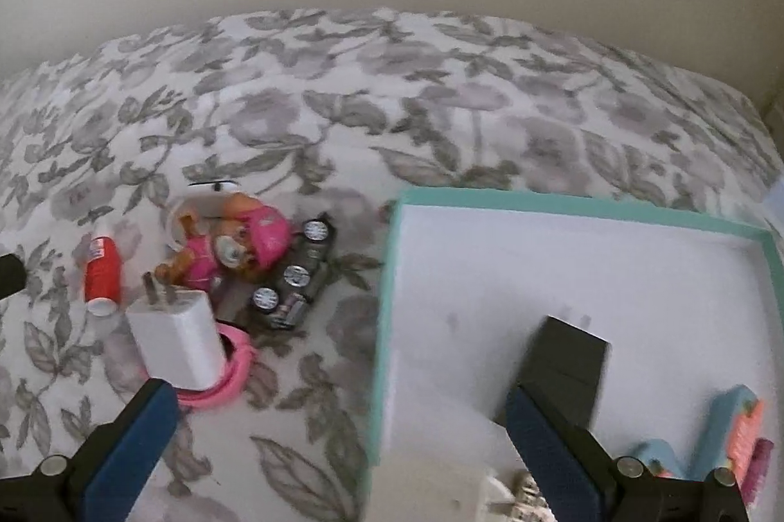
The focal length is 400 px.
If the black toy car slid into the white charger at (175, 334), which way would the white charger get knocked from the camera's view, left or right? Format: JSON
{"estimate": "left"}
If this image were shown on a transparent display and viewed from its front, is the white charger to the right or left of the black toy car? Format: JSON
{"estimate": "left"}
